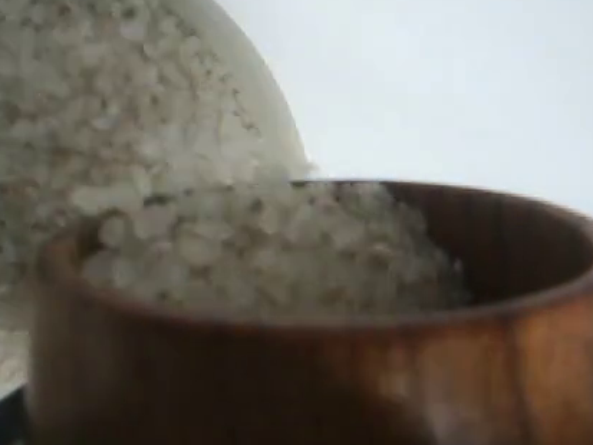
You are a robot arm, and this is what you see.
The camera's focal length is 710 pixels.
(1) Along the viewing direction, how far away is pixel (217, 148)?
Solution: I'd say 18.0 cm.
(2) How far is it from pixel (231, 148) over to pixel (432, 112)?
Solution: 13.7 cm or so.
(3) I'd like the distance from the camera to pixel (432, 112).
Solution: Estimated at 29.4 cm.
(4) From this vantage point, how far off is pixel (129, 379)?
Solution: Depth: 6.9 cm.
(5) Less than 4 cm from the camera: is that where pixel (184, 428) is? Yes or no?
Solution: no
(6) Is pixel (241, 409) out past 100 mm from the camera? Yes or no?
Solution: no
